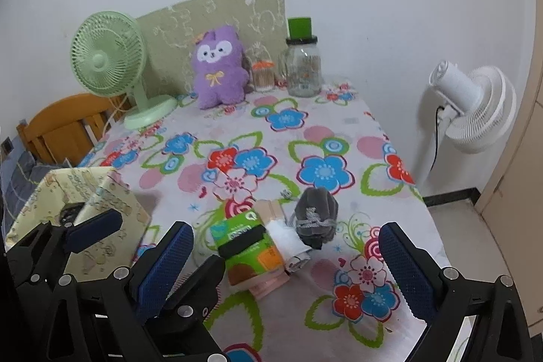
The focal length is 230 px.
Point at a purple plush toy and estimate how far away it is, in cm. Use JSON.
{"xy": [218, 70], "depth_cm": 50.3}
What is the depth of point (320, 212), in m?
0.218
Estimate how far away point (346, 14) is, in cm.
52.7
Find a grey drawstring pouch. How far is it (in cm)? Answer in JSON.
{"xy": [316, 215], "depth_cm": 21.6}
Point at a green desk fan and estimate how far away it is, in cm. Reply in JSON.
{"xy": [108, 60], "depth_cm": 35.9}
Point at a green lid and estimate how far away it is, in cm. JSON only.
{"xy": [300, 28], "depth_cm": 44.0}
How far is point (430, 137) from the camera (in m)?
0.780
